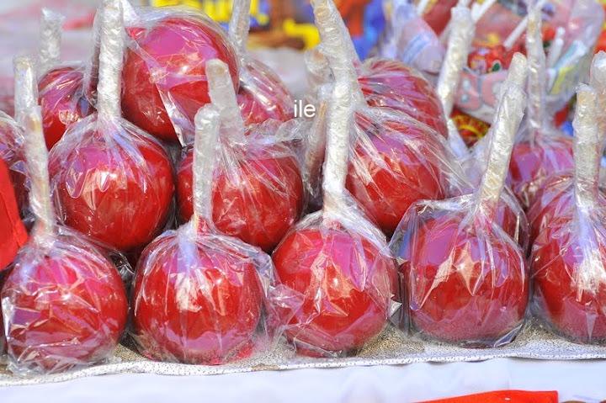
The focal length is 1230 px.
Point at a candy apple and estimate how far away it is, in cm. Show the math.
Location: (195, 301)
Edges: (148, 246), (242, 355)
Size in pixels = sqrt((242 - 148)^2 + (355 - 246)^2) = 144 px
Actual size: about 8.0 cm
Depth = focal length * actual size / size in pixels = 1230 * 8.0 / 144 = 68.3 cm
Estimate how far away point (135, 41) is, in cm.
72.5
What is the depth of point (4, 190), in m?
0.68
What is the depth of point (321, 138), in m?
0.75
